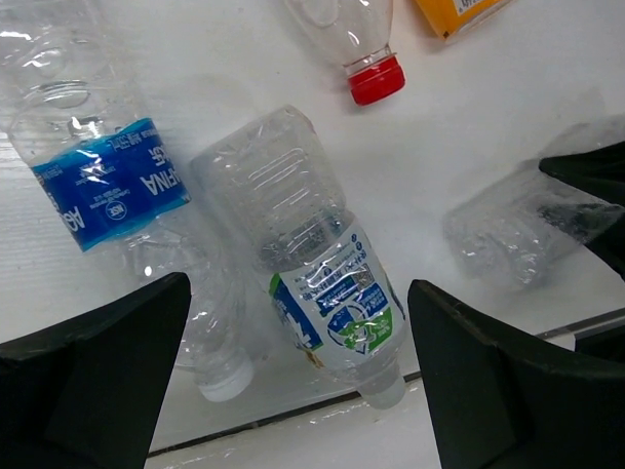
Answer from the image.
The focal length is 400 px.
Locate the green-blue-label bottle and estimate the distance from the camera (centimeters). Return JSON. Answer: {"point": [328, 299], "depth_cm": 20.8}
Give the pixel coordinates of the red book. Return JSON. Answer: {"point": null}
